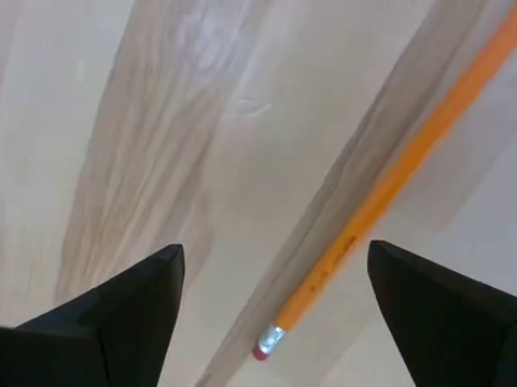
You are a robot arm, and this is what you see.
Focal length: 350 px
[request] Ignoring left-right and up-down, how far ahead of the fingers along the approach axis is the orange pencil seen at (447, 116), in millimeters? A rough figure will do.
[reply] 15
[request] Is the closest approach of the TCP's axis to the orange pencil seen at (447, 116) within 50 mm? Write 1 for yes and 0 for no.
[reply] 0
